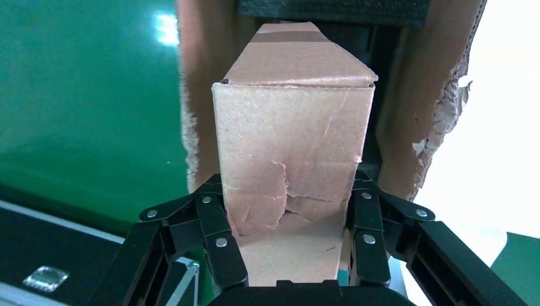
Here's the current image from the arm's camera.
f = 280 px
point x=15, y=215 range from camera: 145.6 centimeters
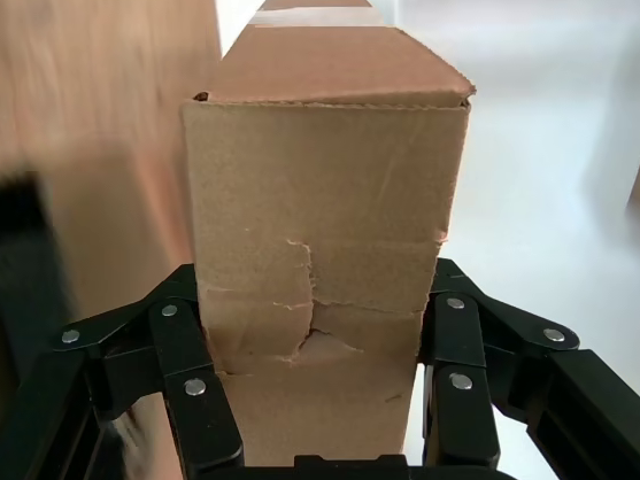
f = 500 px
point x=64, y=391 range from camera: 9.3 centimeters
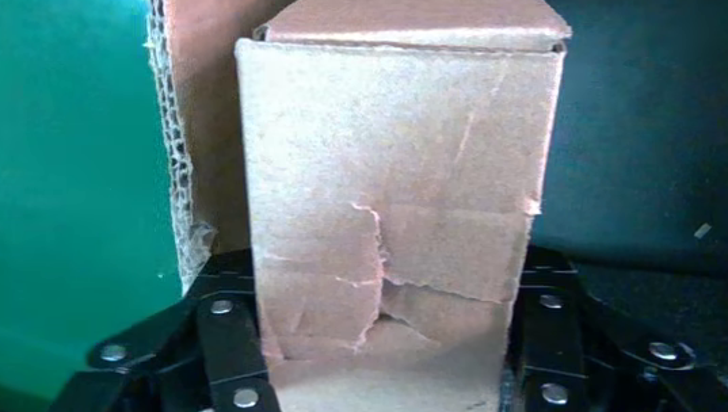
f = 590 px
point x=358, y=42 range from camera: 10.1 centimeters
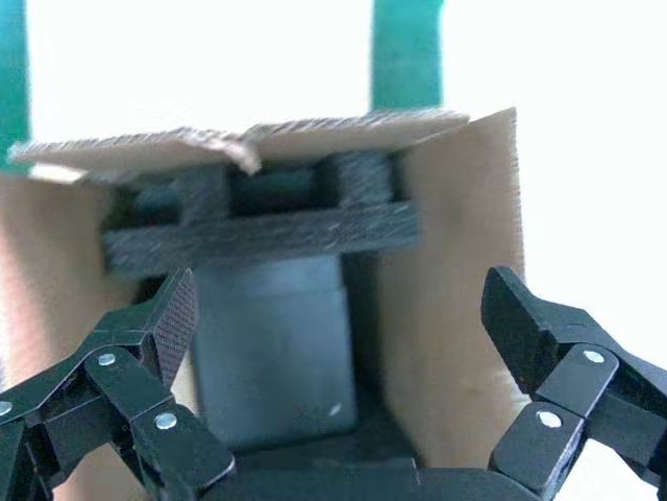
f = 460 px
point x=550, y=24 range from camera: 48.3 centimeters
